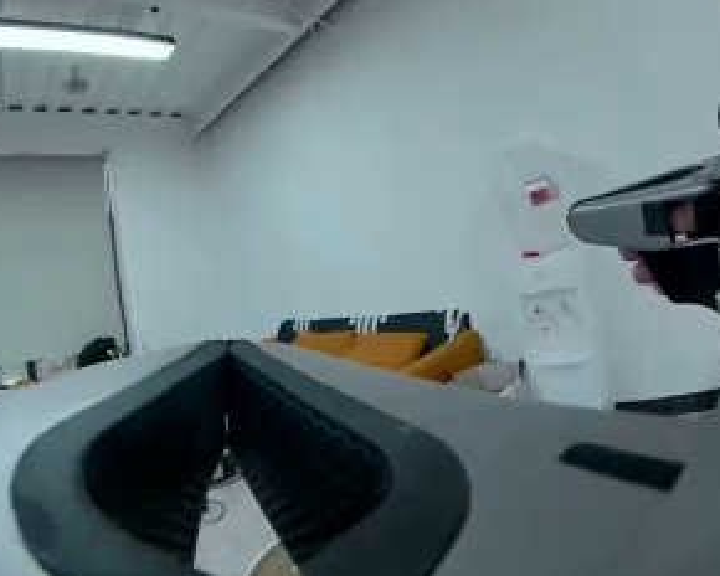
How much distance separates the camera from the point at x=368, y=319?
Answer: 2.54m
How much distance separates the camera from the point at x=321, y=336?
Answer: 2.57m
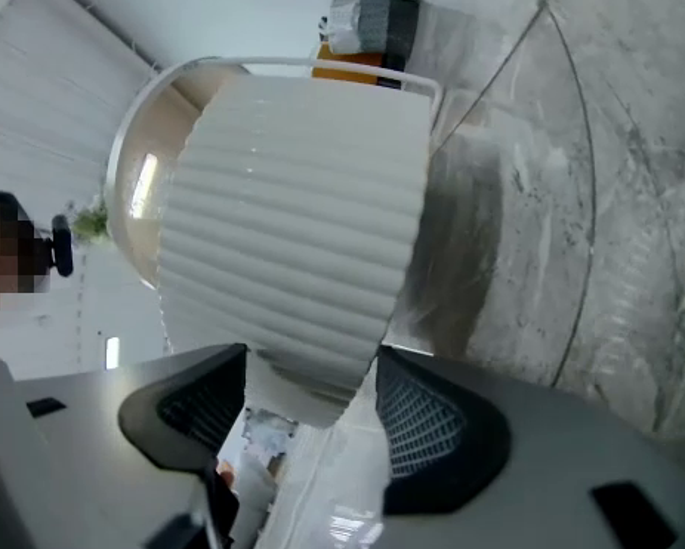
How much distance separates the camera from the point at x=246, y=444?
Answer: 3.71m
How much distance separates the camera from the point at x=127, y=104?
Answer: 1.40m
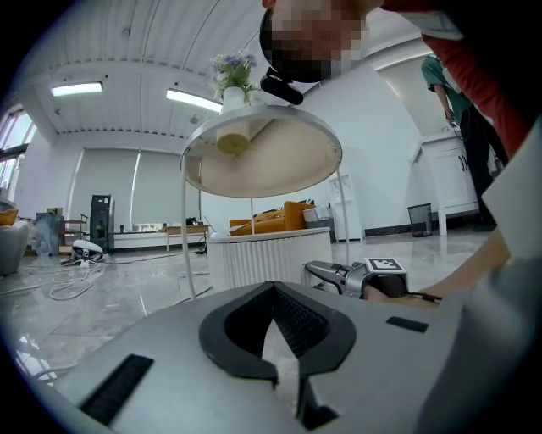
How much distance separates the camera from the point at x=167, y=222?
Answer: 2.64m
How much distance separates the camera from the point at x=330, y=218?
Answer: 1.36m
